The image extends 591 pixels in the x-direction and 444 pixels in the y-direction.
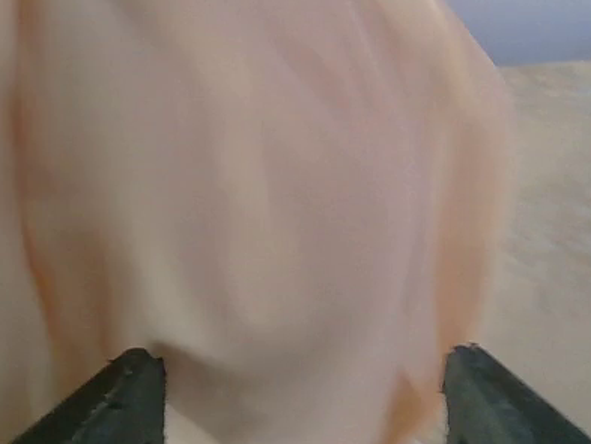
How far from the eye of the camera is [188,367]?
4.40 inches

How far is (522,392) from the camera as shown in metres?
0.078

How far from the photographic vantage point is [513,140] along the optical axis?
0.516 m

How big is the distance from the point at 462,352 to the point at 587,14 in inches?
23.49

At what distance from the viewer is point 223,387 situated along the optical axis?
0.376ft

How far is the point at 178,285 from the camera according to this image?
0.110 m

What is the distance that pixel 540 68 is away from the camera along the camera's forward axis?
0.570 meters

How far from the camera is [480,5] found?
1.877ft

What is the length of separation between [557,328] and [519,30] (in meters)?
0.334

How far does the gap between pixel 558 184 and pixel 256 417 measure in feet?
1.412

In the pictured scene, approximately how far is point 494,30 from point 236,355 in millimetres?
573

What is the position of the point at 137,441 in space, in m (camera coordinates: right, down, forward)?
(-0.024, 0.033, 0.091)

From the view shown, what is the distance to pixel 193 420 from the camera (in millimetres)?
115

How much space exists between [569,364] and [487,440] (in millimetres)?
348

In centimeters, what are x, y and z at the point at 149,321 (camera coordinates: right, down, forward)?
(-2.7, 1.8, 10.9)

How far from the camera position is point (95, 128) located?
0.106 metres

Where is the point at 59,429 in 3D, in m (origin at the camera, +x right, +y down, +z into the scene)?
(-0.027, 0.024, 0.069)
